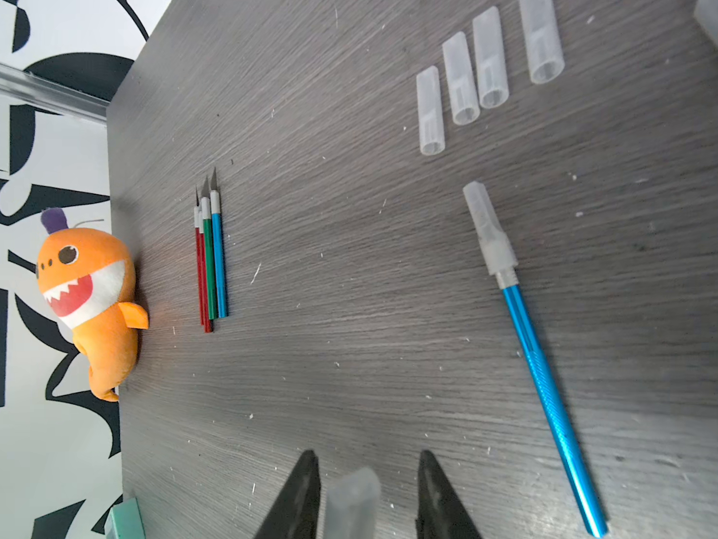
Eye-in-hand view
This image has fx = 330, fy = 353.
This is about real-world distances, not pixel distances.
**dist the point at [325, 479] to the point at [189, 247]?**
roughly 28.2 centimeters

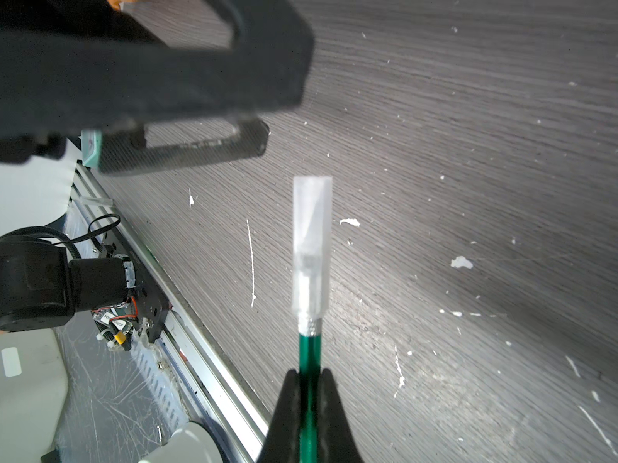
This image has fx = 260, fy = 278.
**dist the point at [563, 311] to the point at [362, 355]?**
roughly 11.6 centimeters

